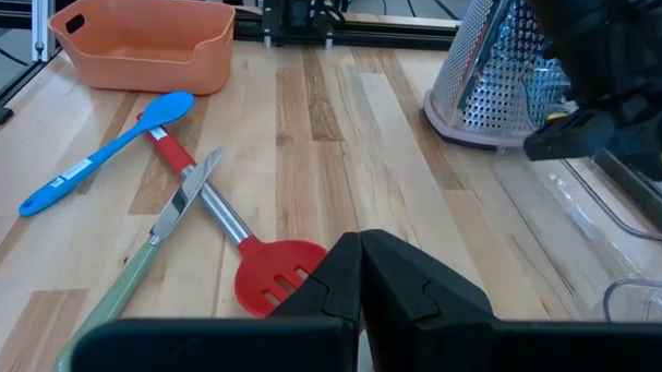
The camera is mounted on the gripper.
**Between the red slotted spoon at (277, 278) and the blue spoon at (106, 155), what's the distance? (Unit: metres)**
0.224 m

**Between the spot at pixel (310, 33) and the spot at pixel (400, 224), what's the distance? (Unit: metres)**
0.424 m

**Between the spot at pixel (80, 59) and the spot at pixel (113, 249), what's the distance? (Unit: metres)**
0.275 m

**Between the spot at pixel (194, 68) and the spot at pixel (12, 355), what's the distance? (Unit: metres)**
0.334 m

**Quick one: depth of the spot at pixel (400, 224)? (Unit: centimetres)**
34.5 cm

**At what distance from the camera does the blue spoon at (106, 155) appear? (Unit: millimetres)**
350 mm

